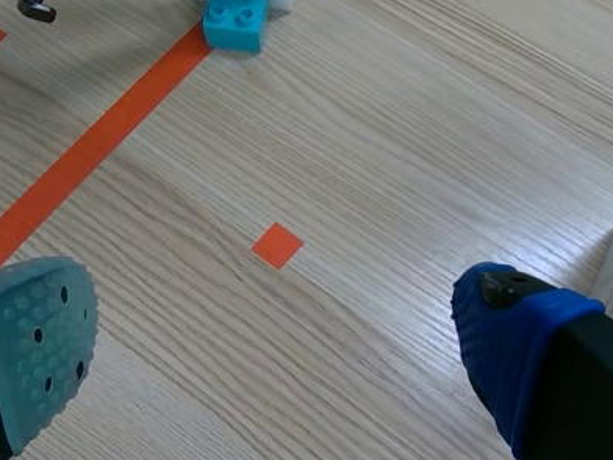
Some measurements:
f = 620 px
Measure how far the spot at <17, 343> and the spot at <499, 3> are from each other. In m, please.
I'd say 0.369 m.
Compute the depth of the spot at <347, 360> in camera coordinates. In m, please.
0.300 m, roughly.
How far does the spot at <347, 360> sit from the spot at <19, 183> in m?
Approximately 0.198 m.
